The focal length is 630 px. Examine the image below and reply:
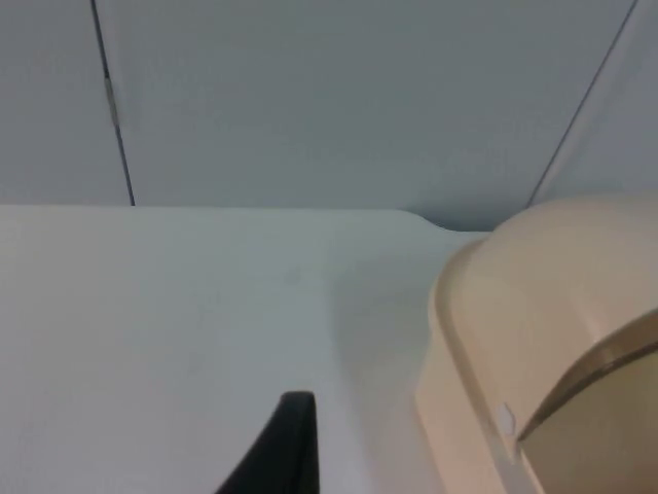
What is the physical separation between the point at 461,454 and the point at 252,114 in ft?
1.03

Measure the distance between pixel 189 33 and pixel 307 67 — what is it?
9.3 cm

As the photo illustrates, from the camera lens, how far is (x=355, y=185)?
2.015 ft

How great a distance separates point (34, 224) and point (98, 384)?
0.18 metres

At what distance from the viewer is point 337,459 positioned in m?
0.46

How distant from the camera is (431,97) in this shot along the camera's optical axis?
53.7 cm

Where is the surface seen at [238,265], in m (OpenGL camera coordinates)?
(-0.086, -0.006, -0.574)

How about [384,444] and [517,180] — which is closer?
[384,444]

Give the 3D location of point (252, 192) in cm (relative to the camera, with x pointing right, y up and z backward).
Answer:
(-7.8, 6.3, -60.7)

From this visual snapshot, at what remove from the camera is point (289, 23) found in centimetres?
46.7

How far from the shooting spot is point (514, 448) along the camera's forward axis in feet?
1.12

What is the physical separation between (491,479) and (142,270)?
13.64 inches

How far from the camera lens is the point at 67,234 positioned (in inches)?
22.53

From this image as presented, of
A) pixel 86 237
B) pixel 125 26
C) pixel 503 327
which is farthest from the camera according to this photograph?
pixel 86 237

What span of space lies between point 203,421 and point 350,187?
0.868ft

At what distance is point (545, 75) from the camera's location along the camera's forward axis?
1.740ft

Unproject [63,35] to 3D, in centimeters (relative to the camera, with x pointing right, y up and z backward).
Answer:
(-19.4, 16.0, -45.7)

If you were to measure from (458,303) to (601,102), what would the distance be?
0.28 meters

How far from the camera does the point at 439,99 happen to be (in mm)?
540

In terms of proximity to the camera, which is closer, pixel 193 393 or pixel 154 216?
pixel 193 393

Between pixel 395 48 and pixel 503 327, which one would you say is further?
pixel 395 48

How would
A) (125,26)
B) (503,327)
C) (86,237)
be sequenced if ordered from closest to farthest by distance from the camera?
(503,327), (125,26), (86,237)

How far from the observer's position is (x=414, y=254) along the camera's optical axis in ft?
2.00
